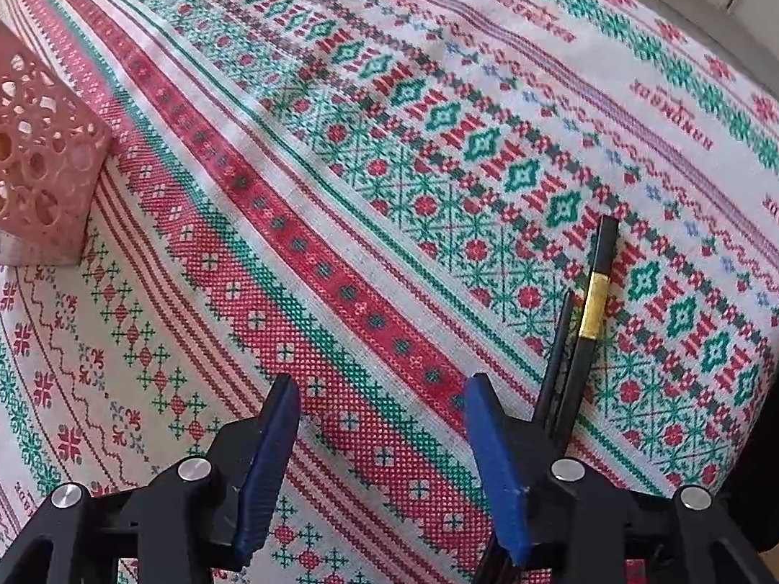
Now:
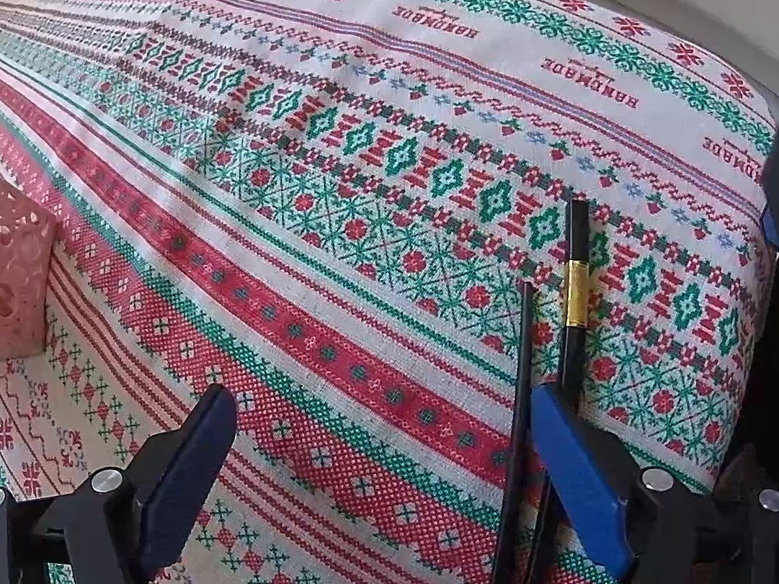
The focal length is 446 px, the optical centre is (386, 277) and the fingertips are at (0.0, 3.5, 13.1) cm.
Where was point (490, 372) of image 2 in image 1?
[525, 372]
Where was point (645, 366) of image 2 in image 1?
[665, 398]
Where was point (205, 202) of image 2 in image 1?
[276, 146]
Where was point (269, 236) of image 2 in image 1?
[336, 194]
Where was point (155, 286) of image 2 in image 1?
[210, 220]
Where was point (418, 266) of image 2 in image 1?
[479, 255]
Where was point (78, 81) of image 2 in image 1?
out of view
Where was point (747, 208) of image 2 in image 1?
out of view
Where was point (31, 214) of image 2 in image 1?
[89, 125]
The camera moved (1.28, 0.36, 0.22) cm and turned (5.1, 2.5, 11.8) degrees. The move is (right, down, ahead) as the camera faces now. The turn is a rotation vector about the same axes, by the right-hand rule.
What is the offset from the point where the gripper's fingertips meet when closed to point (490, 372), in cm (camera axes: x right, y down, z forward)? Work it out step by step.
Same point in image 1: (525, 372)
Lens distortion: too large to triangulate
Depth ≈ 12.3 cm
Right of the camera ≈ 3.0 cm
Down from the camera ≈ 2.7 cm
Offset = (right, down, depth) - fingertips = (3.0, 2.7, 12.3) - (0.0, 3.5, 13.1) = (3.0, -0.8, -0.8) cm
Between the fingers? maybe
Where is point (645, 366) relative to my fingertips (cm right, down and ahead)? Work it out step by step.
Same point in image 1: (665, 398)
Lens distortion: too large to triangulate
Depth ≈ 11.5 cm
Right of the camera ≈ 7.8 cm
Down from the camera ≈ 2.7 cm
Offset = (right, down, depth) - fingertips = (7.8, 2.7, 11.5) - (0.0, 3.5, 13.1) = (7.8, -0.8, -1.6) cm
Between the fingers? no
